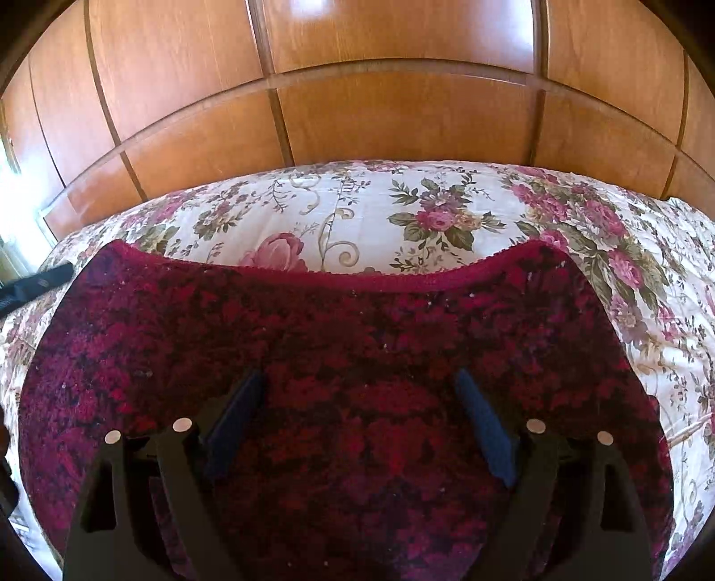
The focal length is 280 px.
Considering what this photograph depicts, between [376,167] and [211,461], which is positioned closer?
[211,461]

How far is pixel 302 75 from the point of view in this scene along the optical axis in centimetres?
28.1

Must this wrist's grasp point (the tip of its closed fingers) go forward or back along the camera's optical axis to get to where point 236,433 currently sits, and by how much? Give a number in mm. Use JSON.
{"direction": "back", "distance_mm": 48}

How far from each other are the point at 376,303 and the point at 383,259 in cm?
6.3

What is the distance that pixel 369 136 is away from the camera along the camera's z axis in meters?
0.348

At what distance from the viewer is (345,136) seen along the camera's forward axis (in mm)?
351

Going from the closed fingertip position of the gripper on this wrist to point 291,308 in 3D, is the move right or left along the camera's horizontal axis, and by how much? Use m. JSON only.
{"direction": "left", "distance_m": 0.038}

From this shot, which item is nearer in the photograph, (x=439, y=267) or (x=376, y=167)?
(x=439, y=267)

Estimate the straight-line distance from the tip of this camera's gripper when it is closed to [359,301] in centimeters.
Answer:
4.0

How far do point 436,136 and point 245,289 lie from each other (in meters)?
0.344

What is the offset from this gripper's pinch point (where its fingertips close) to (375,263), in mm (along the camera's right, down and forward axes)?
(12, -62, 71)

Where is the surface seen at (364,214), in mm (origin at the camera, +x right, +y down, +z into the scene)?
(7, -74, 238)

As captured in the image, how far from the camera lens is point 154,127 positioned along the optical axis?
0.300 meters

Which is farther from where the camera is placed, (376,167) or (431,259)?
(376,167)

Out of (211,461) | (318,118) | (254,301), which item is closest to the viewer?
(211,461)

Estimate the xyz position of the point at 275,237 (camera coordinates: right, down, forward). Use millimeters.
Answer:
(-72, -53, 230)

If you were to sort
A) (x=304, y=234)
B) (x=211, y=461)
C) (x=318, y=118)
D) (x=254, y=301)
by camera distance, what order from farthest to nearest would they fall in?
(x=318, y=118) → (x=304, y=234) → (x=254, y=301) → (x=211, y=461)

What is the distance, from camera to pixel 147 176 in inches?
14.76

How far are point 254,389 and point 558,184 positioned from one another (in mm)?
397

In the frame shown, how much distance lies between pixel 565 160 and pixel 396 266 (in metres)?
0.394

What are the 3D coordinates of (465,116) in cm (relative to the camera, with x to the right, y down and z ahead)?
(15.5, -25.7, 30.5)

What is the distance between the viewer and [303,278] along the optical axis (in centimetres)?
15.6

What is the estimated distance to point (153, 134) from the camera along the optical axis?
0.310 metres

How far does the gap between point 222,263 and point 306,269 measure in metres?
0.082

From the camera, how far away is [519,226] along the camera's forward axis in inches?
8.57

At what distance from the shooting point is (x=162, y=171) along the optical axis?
37.0 cm

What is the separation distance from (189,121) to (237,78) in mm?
107
